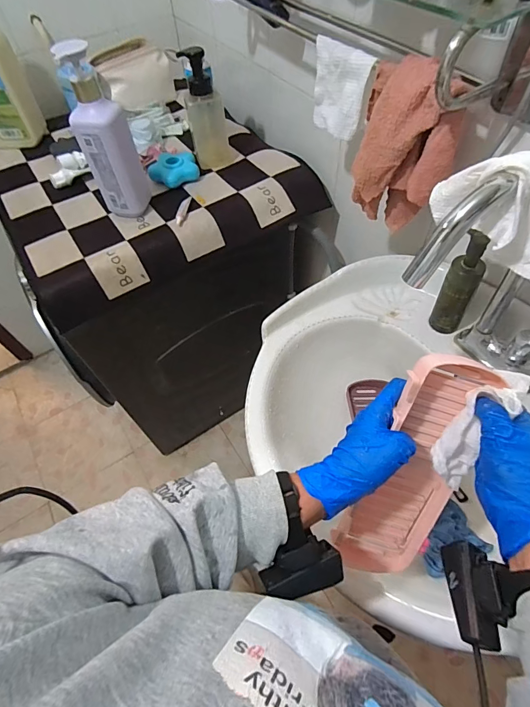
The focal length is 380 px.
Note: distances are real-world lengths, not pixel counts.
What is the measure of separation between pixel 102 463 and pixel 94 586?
3.922ft

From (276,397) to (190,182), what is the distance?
18.70 inches

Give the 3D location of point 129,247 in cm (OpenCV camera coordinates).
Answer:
(-24.3, -19.0, 67.5)

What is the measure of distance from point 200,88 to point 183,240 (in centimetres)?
28.6

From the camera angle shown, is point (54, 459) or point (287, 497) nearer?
point (287, 497)

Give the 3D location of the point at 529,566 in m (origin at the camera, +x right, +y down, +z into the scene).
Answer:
(0.196, 0.157, 0.279)

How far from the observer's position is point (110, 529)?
0.276 meters

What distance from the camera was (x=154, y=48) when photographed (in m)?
0.898

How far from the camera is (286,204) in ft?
2.464

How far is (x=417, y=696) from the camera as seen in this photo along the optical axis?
0.234 meters

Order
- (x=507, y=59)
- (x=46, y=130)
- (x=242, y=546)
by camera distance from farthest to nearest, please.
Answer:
(x=46, y=130) → (x=507, y=59) → (x=242, y=546)

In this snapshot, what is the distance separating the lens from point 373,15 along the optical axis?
529mm

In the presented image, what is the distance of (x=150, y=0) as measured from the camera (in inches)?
36.73

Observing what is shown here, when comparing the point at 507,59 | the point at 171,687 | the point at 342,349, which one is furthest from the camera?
the point at 342,349

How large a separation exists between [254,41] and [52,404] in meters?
1.318

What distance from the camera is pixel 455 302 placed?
55.4cm

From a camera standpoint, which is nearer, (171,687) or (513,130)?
(171,687)

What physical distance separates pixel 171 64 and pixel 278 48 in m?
0.313

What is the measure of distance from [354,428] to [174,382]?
0.712m

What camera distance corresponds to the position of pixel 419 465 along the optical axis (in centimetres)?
40.3

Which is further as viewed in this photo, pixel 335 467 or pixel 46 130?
pixel 46 130

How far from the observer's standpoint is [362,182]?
52.4 centimetres

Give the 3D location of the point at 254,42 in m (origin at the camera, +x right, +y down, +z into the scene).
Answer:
(-0.022, -0.653, 0.778)
